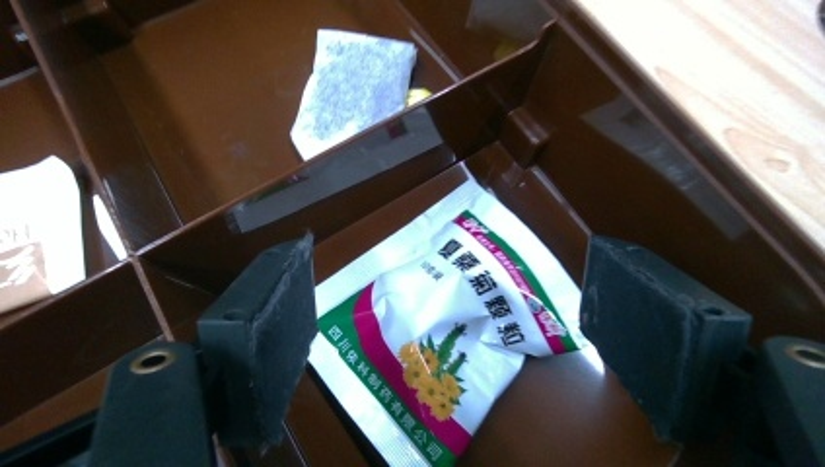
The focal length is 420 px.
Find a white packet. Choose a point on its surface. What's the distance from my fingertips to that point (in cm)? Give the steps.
Where the fingertips would meet: at (445, 257), depth ≈ 11.2 cm
White packet: at (454, 300), depth ≈ 12.6 cm
Ahead = object depth - fingertip depth = 12.6 - 11.2 = 1.4 cm
Right of the fingertips ≈ 0.4 cm
Down from the fingertips ≈ 1.4 cm
Straight-line distance = sqrt(ahead^2 + right^2 + down^2) = sqrt(1.4^2 + 0.4^2 + 1.4^2) = 2.0 cm
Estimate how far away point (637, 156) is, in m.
0.117
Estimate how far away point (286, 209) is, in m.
0.116
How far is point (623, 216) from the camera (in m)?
0.134
